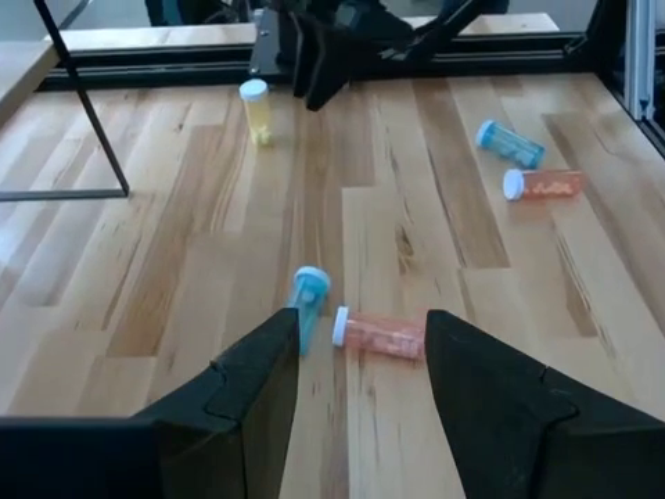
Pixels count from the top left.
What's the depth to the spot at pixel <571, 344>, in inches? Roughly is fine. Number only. 12
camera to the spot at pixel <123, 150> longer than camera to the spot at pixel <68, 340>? Yes.
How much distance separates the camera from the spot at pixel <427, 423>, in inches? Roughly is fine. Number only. 11
